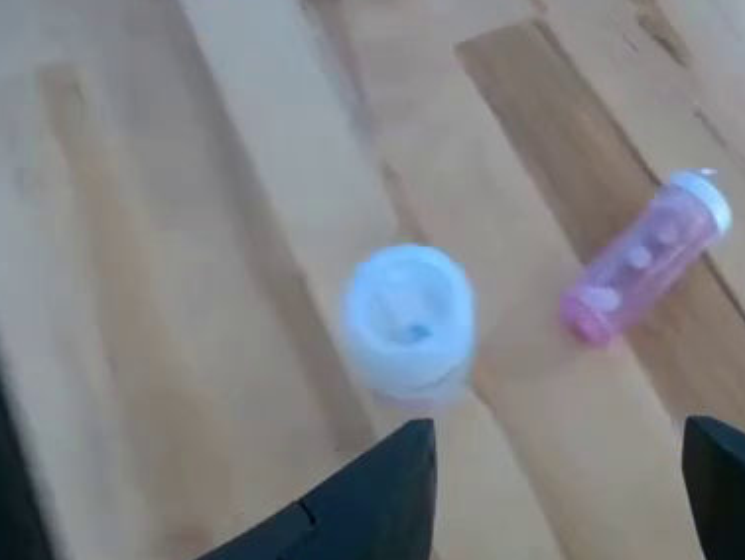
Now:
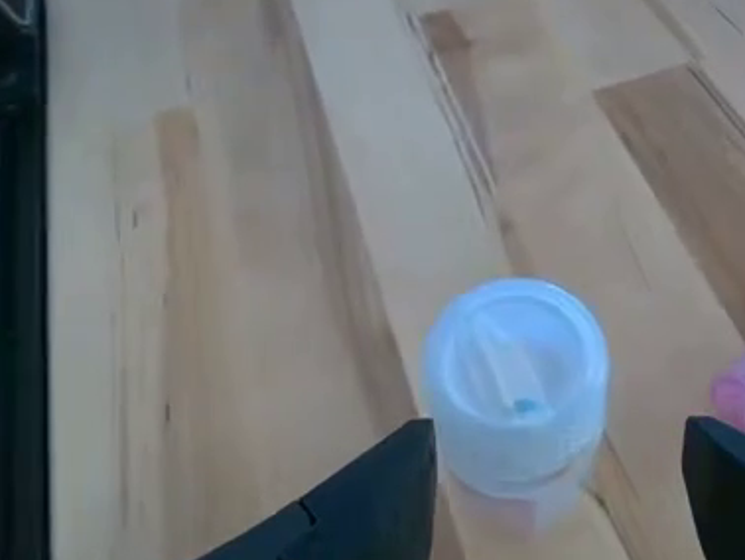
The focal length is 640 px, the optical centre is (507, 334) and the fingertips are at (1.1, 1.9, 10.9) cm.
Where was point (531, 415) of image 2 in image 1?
[423, 341]
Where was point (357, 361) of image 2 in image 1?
[270, 296]
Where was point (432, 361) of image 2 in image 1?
[347, 310]
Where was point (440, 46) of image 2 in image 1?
out of view
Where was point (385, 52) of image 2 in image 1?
[261, 2]
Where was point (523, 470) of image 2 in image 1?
[419, 379]
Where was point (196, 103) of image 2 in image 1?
[73, 58]
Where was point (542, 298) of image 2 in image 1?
[427, 261]
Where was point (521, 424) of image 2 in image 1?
[416, 349]
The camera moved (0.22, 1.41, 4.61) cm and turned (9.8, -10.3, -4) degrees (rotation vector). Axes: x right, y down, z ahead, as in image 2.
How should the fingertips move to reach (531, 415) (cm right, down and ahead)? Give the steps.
In image 1: (423, 341)
Lens distortion: small
Without the rotation = (423, 341) rotated by (-9.8, 10.3, 4) degrees = (534, 450)
Parallax in y = 450 − 415 = 35 px
Pixels from centre = 450 − 334 = 116 px
Depth = (focal length × move down − pixels from centre × move ahead) / parallax = (640 × 1.41 − 116 × 4.61) / 35 = (902.4 − 534.76) / 35 = 367.64 / 35 = 10.5 cm
Right of the camera = (x − centre x) × depth / focal length = (531 − 507) × 10.5 / 640 = 0.4 cm
Down from the camera = (y − centre y) × depth / focal length = (415 − 334) × 10.5 / 640 = 1.3 cm
From the fingertips = (right, down, depth) − fingertips = (0.4, 1.3, 10.5) − (1.1, 1.9, 10.9) = (-0.7, -0.6, -0.4) cm
Would closing now pinch that exact spot? yes
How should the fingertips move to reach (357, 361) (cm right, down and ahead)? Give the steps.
In image 1: (270, 296)
Lens distortion: small
Without the rotation = (270, 296) rotated by (-9.8, 10.3, 4) degrees = (393, 393)
Parallax in x = 393 − 357 = 36 px
Pixels from centre = 393 − 507 = -114 px
Depth = (focal length × move right − pixels from centre × move ahead) / parallax = (640 × 0.22 − (-114) × 4.61) / 36 = (140.8 − (-525.54)) / 36 = 666.34 / 36 = 18.5 cm
Right of the camera = (x − centre x) × depth / focal length = (357 − 507) × 18.5 / 640 = -4.3 cm
Down from the camera = (y − centre y) × depth / focal length = (361 − 334) × 18.5 / 640 = 0.8 cm
From the fingertips = (right, down, depth) − fingertips = (-4.3, 0.8, 18.5) − (1.1, 1.9, 10.9) = (-5.4, -1.1, 7.6) cm
Would closing now pinch that exact spot? no
